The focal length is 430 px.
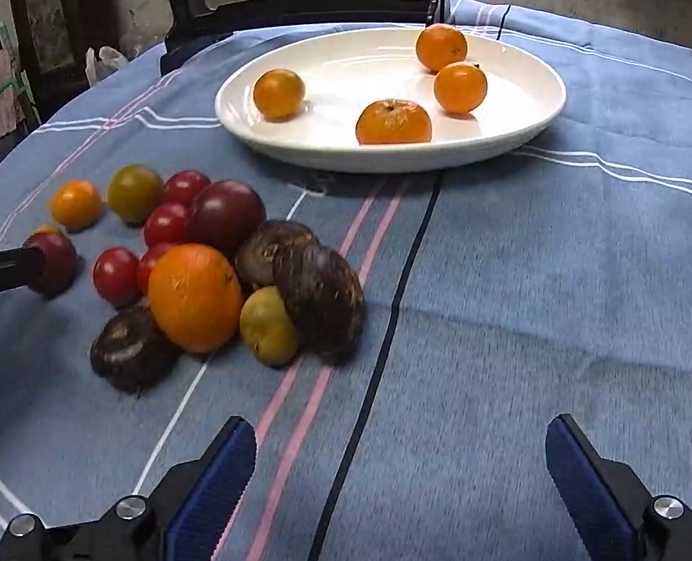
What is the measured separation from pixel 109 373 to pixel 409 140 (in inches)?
7.38

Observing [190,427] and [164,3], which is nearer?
[190,427]

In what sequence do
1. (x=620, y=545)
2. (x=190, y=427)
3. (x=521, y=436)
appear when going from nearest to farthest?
(x=620, y=545) < (x=521, y=436) < (x=190, y=427)

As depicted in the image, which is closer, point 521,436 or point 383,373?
point 521,436

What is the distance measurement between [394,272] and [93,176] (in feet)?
0.915

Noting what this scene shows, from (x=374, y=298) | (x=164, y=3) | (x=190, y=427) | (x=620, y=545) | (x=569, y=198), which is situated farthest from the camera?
(x=164, y=3)

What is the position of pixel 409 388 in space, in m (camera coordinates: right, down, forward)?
(0.024, 0.041, 0.156)

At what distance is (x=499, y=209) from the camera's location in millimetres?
214

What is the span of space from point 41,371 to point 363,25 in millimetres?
522

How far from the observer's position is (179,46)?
490 mm

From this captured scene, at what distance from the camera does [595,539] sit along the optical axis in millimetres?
66

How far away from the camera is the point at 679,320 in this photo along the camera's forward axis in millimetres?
151

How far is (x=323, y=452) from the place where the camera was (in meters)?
0.143

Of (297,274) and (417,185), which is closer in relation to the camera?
(297,274)

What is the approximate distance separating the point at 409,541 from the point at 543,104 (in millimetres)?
280

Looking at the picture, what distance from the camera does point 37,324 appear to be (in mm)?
206

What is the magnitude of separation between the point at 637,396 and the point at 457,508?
0.084 meters

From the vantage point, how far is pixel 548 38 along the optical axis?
443 millimetres

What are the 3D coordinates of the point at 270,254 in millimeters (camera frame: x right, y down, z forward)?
(-34, -12, 189)

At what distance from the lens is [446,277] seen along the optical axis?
0.616ft

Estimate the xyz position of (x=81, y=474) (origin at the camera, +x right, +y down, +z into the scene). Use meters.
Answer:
(-0.116, 0.079, 0.142)

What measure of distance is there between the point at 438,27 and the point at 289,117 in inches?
6.09

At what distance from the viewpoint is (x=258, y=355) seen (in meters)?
0.163
